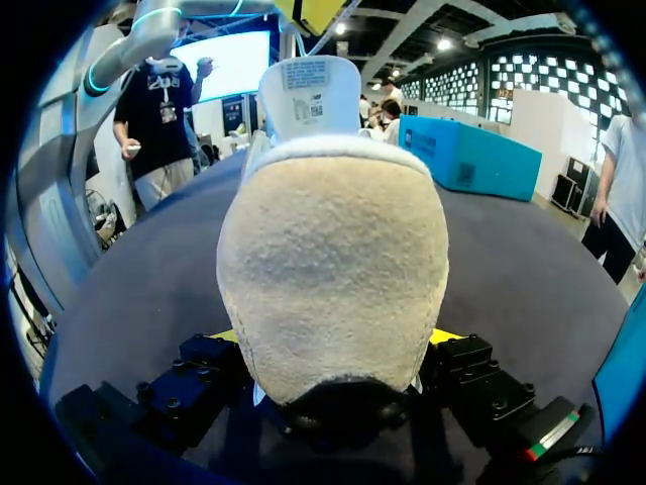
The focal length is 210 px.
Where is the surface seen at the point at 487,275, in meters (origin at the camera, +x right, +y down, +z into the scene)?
(0.153, 0.028, 0.177)

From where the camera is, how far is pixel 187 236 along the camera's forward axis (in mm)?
235

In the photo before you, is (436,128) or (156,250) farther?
(436,128)

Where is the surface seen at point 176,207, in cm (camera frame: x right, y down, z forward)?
(-31.5, -8.0, 32.3)

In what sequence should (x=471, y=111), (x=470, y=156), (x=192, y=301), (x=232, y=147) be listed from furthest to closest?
(x=471, y=111) > (x=232, y=147) > (x=470, y=156) > (x=192, y=301)

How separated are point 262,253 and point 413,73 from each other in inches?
292.77

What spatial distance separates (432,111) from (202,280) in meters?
6.614

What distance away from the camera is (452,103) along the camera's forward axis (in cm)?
439.4

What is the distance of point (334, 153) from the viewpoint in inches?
2.04

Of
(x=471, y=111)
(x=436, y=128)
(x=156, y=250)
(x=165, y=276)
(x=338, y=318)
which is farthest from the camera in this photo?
(x=471, y=111)

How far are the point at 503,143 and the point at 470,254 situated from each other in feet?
1.031

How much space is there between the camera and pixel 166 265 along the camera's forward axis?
0.187 metres

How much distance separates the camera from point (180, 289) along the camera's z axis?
6.30 inches

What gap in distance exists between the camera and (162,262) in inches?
7.51

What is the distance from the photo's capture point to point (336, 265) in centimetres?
5.2

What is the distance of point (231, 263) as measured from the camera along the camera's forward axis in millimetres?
55

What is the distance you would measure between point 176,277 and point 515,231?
0.461m

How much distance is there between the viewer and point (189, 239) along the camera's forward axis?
9.03 inches

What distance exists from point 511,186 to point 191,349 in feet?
1.909

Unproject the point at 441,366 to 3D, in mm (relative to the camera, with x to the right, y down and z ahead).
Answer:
(40, 45, 66)

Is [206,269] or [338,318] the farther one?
[206,269]

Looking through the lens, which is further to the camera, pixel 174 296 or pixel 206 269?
pixel 206 269

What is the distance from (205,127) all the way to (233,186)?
4349mm
